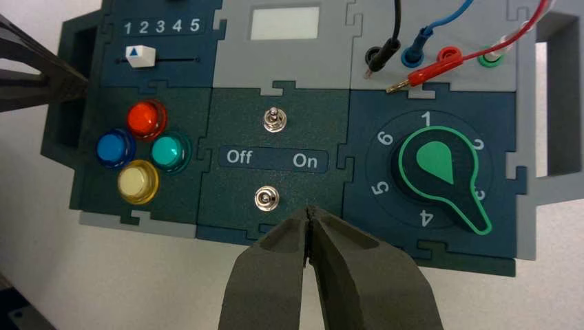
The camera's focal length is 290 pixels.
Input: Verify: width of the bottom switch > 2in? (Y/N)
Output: N.
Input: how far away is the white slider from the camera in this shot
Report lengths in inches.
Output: The depth is 8in.
